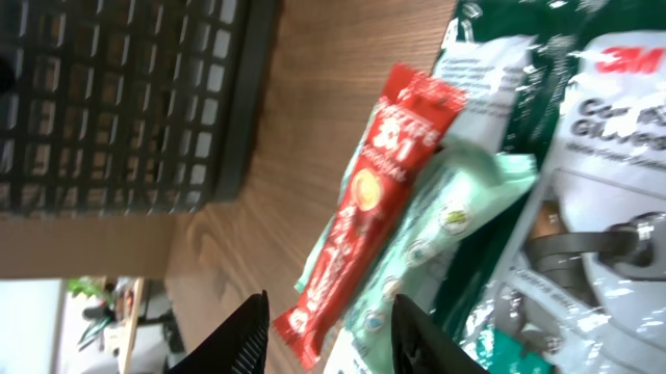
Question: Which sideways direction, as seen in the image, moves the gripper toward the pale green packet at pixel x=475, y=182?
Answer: Right

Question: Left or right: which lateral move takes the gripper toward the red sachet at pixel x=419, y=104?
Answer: Right

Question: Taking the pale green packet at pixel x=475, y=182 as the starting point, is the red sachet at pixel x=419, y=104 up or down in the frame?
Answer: Up

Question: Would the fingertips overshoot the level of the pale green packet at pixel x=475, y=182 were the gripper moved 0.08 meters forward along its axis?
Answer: Yes

